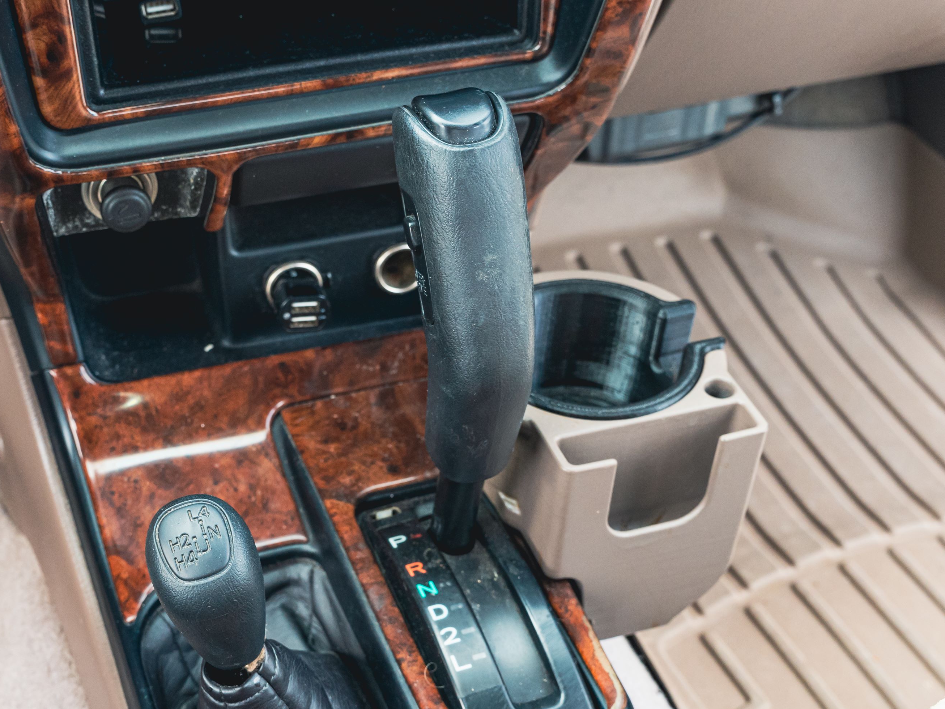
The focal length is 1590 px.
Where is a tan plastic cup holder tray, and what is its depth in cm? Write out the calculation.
Pixel: (634, 475)
Edge pixels: (625, 631), (645, 284)
Span in pixels = √((645 - 625)² + (631 - 284)²) = 348 px
True span ≈ 15.2 cm
Depth = focal length × true span / span in pixels = 1590 × 15.2 / 348 = 69.4 cm
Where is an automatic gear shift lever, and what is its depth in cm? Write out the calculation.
Pixel: (466, 288)
Edge pixels: (462, 93), (470, 544)
Span in pixels = √((470 - 462)² + (544 - 93)²) = 451 px
True span ≈ 16.7 cm
Depth = focal length × true span / span in pixels = 1590 × 16.7 / 451 = 58.9 cm
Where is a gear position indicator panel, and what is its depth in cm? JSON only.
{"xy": [482, 631], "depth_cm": 68.8}
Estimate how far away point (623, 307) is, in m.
0.723
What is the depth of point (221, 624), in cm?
55.2
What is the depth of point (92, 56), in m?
0.636
